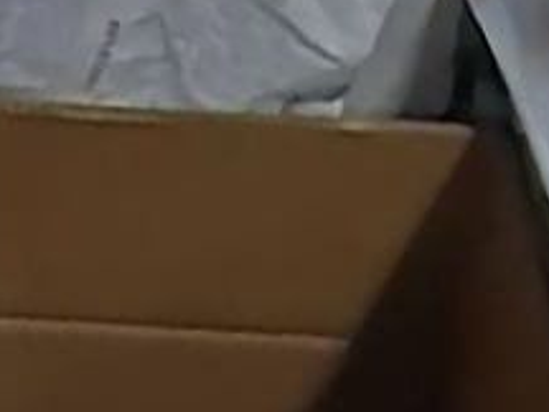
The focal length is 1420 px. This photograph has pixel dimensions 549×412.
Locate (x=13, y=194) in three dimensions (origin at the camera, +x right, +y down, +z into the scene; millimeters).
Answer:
(-141, -6, 761)

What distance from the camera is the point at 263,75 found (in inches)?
32.49

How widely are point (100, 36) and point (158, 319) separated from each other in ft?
0.561

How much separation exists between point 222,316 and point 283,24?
0.578 ft

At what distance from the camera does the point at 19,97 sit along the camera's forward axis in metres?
0.787

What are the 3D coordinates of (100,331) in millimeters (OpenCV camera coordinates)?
(-103, 75, 844)

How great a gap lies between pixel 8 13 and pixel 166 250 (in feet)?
0.525

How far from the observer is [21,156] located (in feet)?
2.430

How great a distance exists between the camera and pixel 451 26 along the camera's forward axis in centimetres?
86.3

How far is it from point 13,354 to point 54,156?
0.161m

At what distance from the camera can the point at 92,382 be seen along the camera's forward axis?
2.838 feet

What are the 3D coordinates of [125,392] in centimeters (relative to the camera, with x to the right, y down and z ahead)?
(-9.1, 11.5, 87.2)

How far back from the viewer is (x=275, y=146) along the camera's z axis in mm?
751

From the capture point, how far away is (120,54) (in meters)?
0.811

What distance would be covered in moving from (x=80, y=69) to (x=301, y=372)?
0.231 meters

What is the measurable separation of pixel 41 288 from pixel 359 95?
0.222 m

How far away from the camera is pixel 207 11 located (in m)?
0.808

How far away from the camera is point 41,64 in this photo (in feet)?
2.626
